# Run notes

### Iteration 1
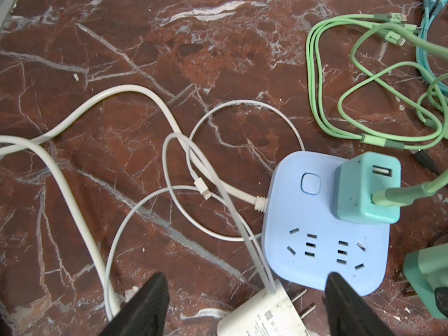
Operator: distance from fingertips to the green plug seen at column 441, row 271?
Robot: 17.0 cm

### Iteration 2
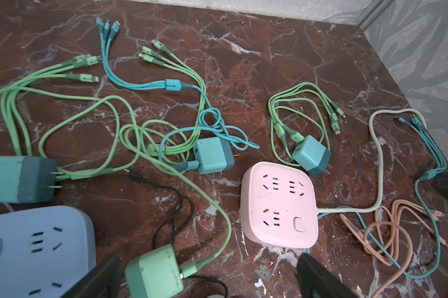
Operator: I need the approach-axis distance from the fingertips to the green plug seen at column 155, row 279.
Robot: 4.4 cm
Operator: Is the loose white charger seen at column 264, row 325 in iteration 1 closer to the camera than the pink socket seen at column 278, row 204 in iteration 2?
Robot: yes
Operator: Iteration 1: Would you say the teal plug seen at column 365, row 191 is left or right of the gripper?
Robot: right
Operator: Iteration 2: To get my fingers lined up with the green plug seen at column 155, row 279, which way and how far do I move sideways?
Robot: left 5.0 cm
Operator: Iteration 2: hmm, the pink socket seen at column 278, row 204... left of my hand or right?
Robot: right
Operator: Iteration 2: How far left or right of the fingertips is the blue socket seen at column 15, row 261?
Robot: left 15.8 cm
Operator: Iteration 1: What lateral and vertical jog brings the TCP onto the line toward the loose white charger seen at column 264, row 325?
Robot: right 1.4 cm, down 9.7 cm
